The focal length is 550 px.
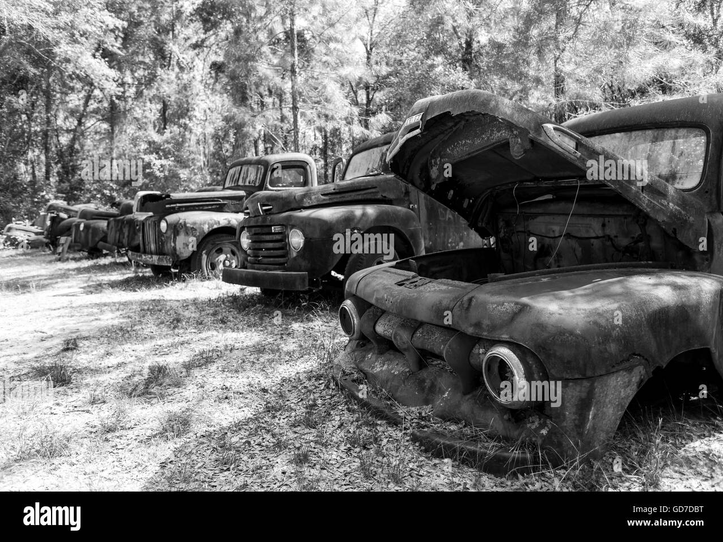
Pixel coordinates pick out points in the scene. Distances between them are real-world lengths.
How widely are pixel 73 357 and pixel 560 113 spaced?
8.44 m

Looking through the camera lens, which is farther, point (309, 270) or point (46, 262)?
point (46, 262)

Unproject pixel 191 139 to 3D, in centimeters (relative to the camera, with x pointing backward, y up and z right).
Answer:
(-1933, 459, -595)

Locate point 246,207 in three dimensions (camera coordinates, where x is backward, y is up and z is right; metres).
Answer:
(-6.80, 0.78, -1.41)

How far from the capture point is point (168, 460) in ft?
9.36

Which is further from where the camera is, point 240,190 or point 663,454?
point 240,190

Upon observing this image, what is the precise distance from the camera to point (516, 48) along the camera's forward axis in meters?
9.39

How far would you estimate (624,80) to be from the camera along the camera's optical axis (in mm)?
8649

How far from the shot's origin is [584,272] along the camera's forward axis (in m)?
2.75

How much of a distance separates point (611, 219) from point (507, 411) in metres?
1.51

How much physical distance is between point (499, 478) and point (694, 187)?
189 cm

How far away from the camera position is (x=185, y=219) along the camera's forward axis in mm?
8533

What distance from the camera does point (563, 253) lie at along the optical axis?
3572 mm

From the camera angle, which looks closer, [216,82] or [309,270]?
[309,270]

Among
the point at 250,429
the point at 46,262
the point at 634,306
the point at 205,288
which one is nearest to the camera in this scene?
the point at 634,306

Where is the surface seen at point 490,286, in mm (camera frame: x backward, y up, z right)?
(-2627, -74, 613)

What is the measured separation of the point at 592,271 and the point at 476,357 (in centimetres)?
83

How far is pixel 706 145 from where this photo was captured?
296cm

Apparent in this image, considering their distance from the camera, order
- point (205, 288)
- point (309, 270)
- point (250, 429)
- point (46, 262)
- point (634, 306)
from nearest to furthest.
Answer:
point (634, 306), point (250, 429), point (309, 270), point (205, 288), point (46, 262)

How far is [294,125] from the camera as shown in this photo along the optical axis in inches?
470

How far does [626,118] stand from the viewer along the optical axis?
3.36 metres

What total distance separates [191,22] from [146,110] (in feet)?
13.4

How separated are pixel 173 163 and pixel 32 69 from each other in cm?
608
